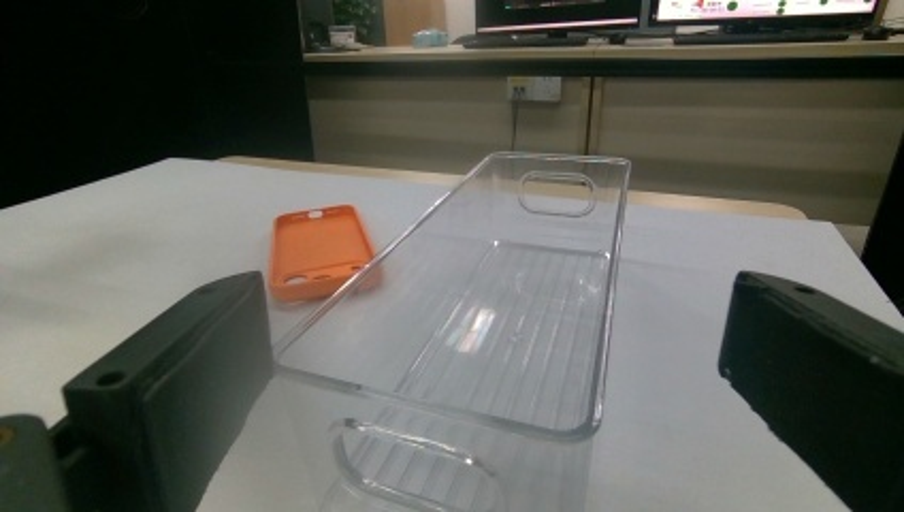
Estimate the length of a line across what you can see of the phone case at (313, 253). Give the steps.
Actual size: about 7.7 cm
Endpoints: (272, 260), (371, 245)
Apparent size = sqrt((371 - 272)^2 + (260 - 245)^2) = 100 px
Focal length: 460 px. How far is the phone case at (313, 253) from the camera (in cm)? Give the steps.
Distance = focal length * actual size / apparent size = 460 * 7.7 / 100 = 35.4 cm
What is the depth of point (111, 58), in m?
1.027
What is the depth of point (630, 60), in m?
1.065
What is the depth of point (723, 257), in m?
0.338
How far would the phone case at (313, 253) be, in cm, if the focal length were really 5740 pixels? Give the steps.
Distance = focal length * actual size / apparent size = 5740 * 7.7 / 100 = 442.0 cm
